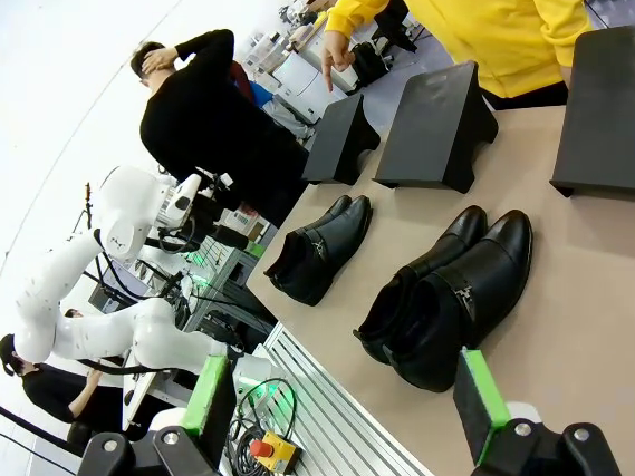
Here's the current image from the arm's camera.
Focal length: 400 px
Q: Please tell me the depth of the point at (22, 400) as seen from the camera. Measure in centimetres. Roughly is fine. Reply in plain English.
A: The camera sees the point at (22, 400) at a depth of 315 centimetres.
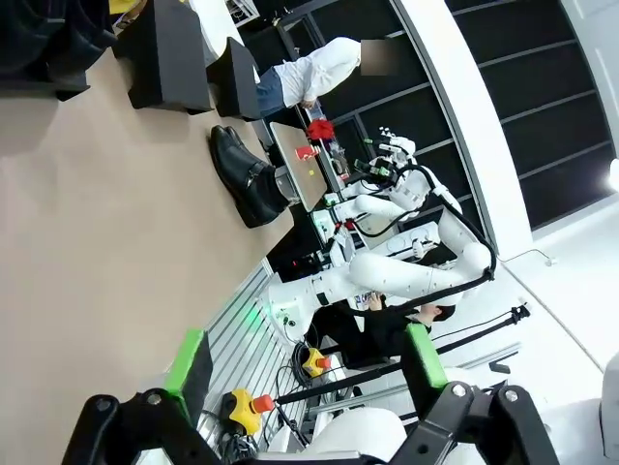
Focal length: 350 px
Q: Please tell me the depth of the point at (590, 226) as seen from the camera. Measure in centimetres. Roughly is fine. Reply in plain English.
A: The camera sees the point at (590, 226) at a depth of 347 centimetres.
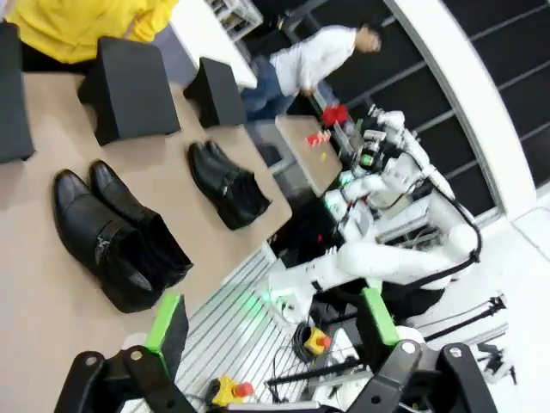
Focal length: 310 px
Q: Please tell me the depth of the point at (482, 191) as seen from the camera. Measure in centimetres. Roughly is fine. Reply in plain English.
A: The camera sees the point at (482, 191) at a depth of 365 centimetres.
